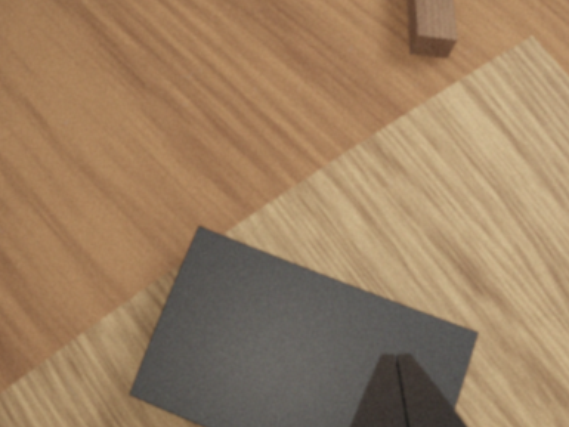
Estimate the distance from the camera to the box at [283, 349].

0.226 m

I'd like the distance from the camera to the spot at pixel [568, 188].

0.283 m

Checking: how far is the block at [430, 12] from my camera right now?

0.291 m

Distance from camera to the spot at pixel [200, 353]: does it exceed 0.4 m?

No

